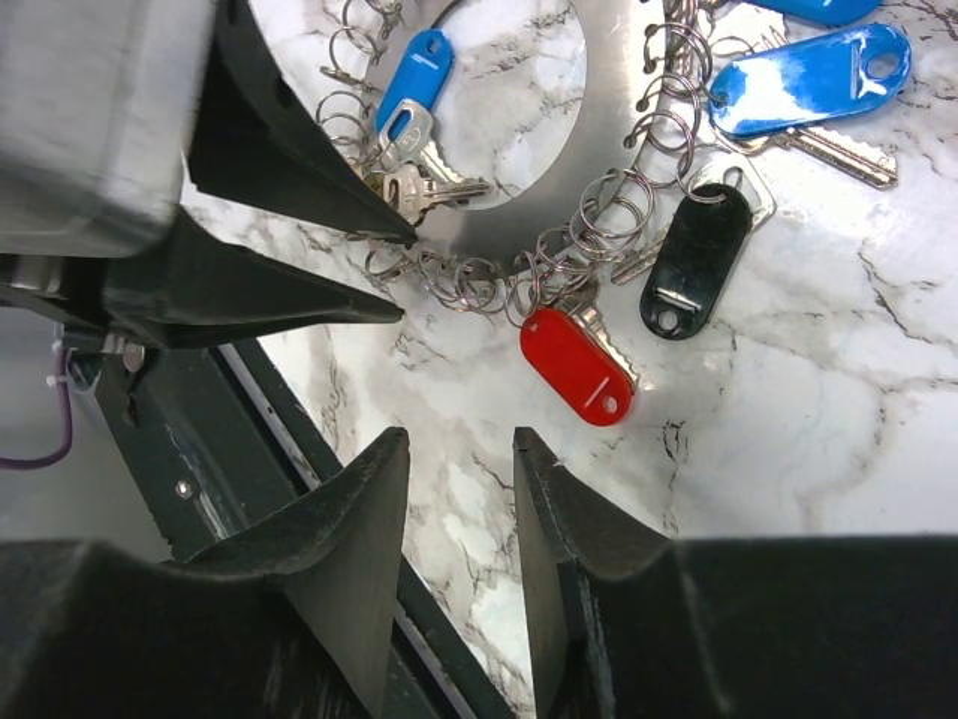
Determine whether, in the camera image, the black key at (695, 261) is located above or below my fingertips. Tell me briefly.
The black key at (695, 261) appears above the fingertips in the camera image.
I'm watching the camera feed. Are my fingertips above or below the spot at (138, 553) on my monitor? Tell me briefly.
The fingertips appear above the spot at (138, 553) in the image.
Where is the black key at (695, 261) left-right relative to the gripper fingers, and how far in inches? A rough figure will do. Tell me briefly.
3 inches right or so.
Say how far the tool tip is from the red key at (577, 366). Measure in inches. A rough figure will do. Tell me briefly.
Something like 3 inches.
